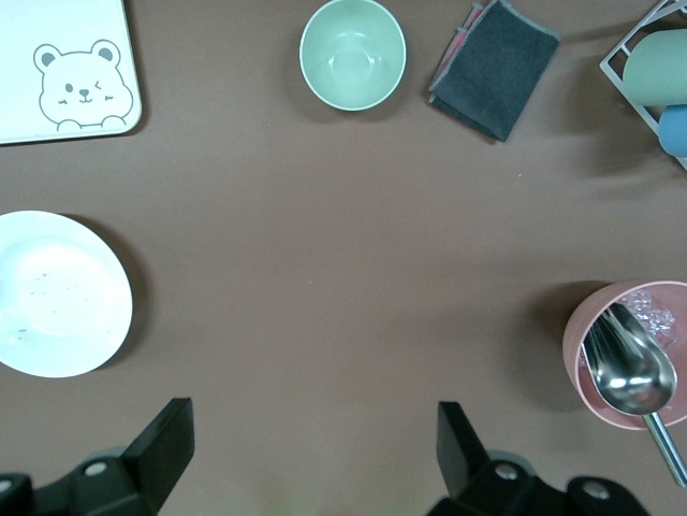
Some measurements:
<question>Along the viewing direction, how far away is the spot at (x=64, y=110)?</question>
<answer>Around 51.4 centimeters.</answer>
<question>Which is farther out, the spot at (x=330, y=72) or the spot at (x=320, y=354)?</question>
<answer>The spot at (x=320, y=354).</answer>
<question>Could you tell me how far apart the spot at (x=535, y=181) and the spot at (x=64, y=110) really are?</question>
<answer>Around 61.0 centimeters.</answer>
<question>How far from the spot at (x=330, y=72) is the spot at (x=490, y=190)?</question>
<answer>Around 25.6 centimeters.</answer>
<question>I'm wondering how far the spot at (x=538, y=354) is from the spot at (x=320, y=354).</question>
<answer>Around 31.8 centimeters.</answer>
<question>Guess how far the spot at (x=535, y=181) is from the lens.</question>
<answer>Around 55.2 centimeters.</answer>
